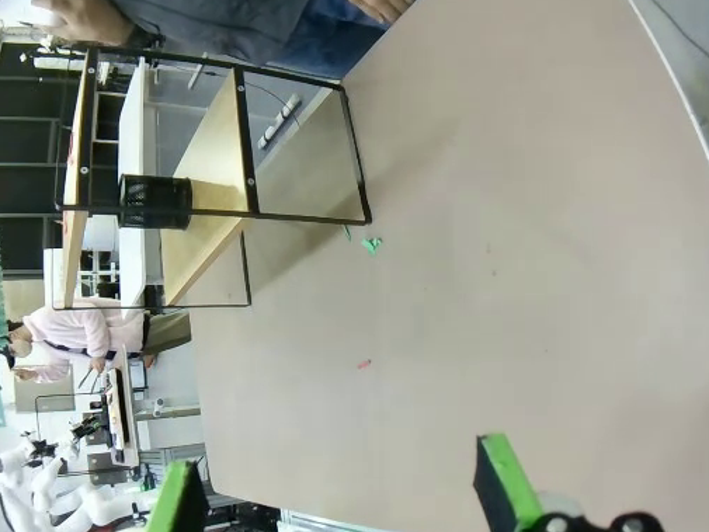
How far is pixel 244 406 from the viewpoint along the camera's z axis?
951 millimetres

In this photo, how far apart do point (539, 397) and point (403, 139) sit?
1.055ft

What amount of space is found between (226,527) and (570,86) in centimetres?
285.2

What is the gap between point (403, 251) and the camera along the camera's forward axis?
1.863ft

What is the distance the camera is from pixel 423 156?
540mm

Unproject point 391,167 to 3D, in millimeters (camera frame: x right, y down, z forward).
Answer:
(43, -116, 586)

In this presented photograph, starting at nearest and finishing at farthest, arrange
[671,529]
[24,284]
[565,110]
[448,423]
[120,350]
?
[671,529], [565,110], [448,423], [120,350], [24,284]

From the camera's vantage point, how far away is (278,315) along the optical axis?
2.724 ft

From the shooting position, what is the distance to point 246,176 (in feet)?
1.767

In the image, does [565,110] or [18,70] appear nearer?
[565,110]

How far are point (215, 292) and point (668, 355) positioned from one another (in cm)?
94.4

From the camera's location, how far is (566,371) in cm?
38.9

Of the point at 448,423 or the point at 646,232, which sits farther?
the point at 448,423

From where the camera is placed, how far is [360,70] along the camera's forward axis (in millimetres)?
635

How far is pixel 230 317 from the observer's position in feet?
3.306

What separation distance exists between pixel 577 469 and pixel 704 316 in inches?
6.52

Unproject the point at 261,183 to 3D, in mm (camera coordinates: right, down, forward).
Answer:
(-165, -150, 888)

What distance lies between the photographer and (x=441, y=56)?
0.512 m

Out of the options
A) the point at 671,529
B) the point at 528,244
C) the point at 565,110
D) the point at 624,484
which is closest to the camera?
the point at 671,529

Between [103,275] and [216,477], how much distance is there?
168.21 inches

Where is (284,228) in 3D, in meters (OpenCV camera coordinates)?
(-0.114, -0.062, 0.813)

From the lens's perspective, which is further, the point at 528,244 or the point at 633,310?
the point at 528,244

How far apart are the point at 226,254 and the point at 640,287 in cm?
84.2
